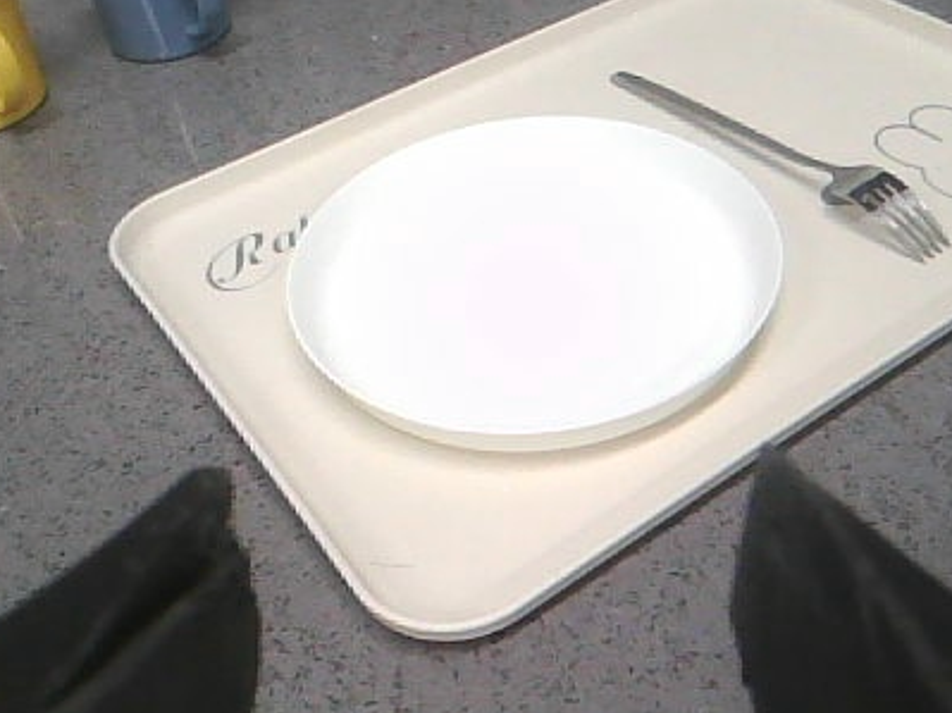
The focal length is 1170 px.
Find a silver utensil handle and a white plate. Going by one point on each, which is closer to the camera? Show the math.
Silver utensil handle: pixel (638, 87), depth ~ 55.3 cm
White plate: pixel (538, 280), depth ~ 45.0 cm
Depths: 45.0 < 55.3
Closer to the camera: white plate
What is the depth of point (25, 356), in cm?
45.4
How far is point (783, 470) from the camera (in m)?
0.109
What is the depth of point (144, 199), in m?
0.529
